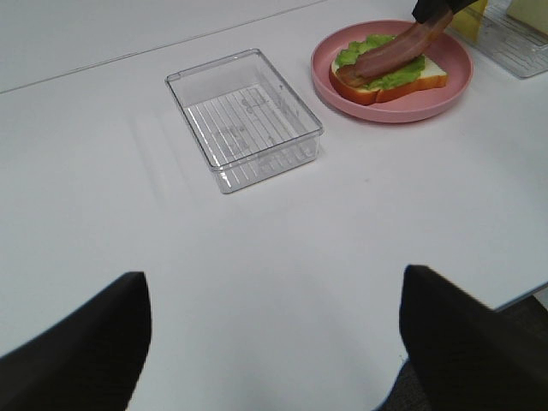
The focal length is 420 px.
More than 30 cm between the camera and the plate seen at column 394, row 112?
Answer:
Yes.
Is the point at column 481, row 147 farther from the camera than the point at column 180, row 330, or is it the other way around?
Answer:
The point at column 481, row 147.
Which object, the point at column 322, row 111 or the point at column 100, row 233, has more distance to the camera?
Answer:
The point at column 322, row 111.
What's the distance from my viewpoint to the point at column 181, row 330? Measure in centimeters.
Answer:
~37.4 cm.
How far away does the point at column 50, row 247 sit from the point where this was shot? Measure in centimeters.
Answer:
~44.2 cm.
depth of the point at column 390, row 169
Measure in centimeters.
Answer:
~48.1 cm.
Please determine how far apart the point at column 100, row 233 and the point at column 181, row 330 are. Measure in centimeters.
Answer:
~14.9 cm.
